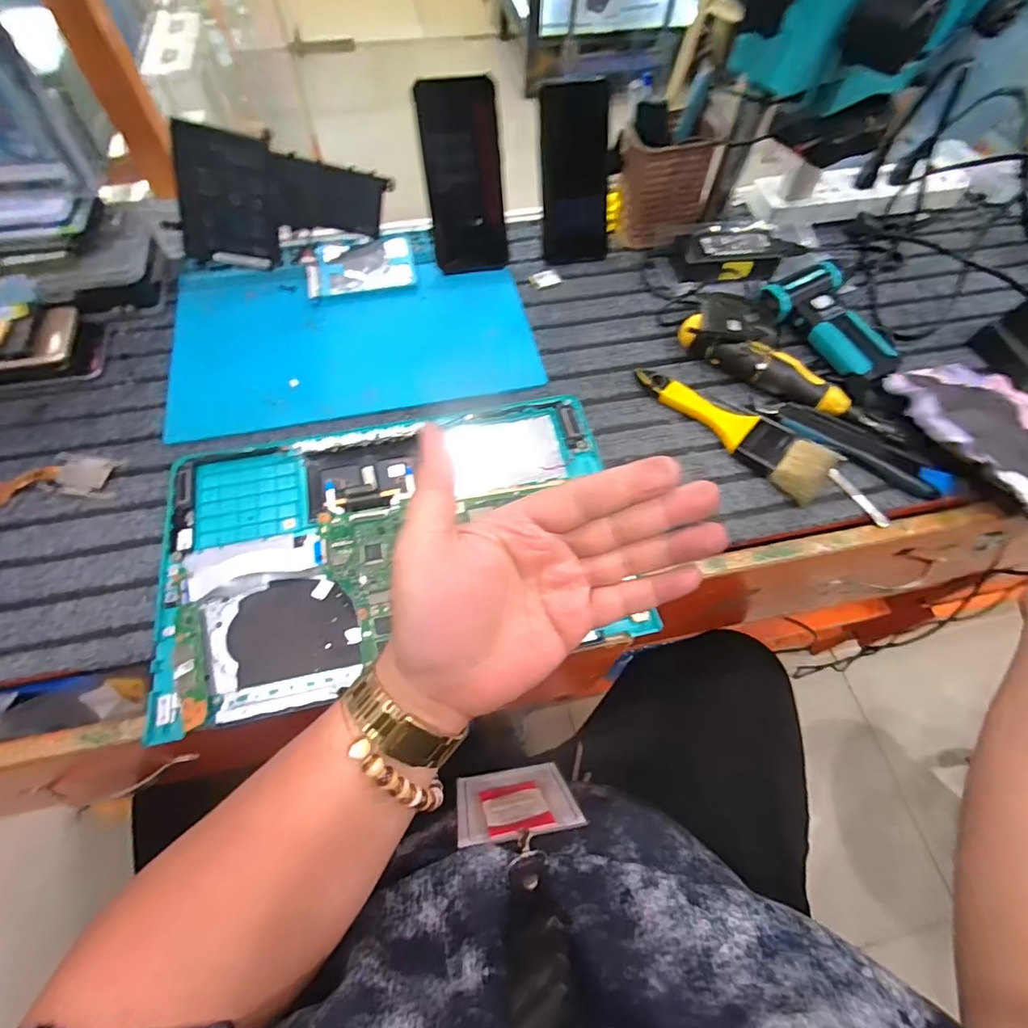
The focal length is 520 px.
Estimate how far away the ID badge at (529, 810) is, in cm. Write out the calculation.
Edge pixels: (456, 832), (580, 809)
Real size across the view ≈ 10.5 cm
Size in the image = √((580 - 456)² + (832 - 809)²) = 126 px
Distance = focal length · real size / size in the image = 520 · 10.5 / 126 = 43.3 cm
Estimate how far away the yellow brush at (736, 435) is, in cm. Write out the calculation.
Edge pixels: (634, 374), (831, 472)
Real size across the view ≈ 19.8 cm
Size in the image = √((831 - 634)² + (472 - 374)²) = 220 px
Distance = focal length · real size / size in the image = 520 · 19.8 / 220 = 46.8 cm
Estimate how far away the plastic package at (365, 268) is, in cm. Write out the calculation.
Edge pixels: (305, 273), (413, 259)
Real size across the view ≈ 11.8 cm
Size in the image = √((413 - 305)² + (273 - 259)²) = 109 px
Distance = focal length · real size / size in the image = 520 · 11.8 / 109 = 56.3 cm
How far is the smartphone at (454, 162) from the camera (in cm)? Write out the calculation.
Edge pixels: (452, 77), (468, 273)
Real size across the view ≈ 19.9 cm
Size in the image = √((468 - 452)² + (273 - 77)²) = 197 px
Distance = focal length · real size / size in the image = 520 · 19.9 / 197 = 52.5 cm
